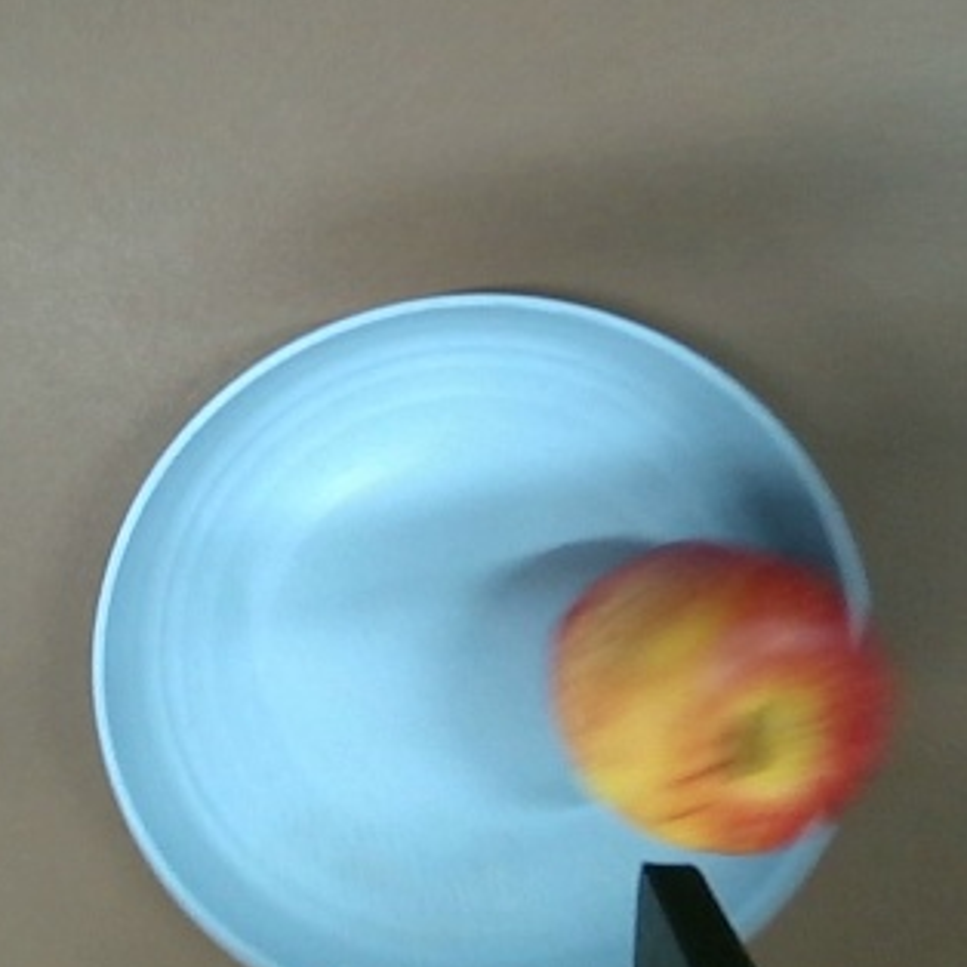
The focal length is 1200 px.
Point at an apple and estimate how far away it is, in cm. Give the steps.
Pixel: (716, 682)
Edges: (645, 556), (796, 835)
Apparent span = √((796 − 645)² + (835 − 556)²) = 317 px
Physical span ≈ 7.2 cm
Depth = focal length × physical span ÷ apparent span = 1200 × 7.2 ÷ 317 = 27.3 cm
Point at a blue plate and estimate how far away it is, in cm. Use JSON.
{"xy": [355, 552], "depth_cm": 32.3}
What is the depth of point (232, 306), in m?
0.319
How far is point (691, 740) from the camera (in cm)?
26.3
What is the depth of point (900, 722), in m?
0.333
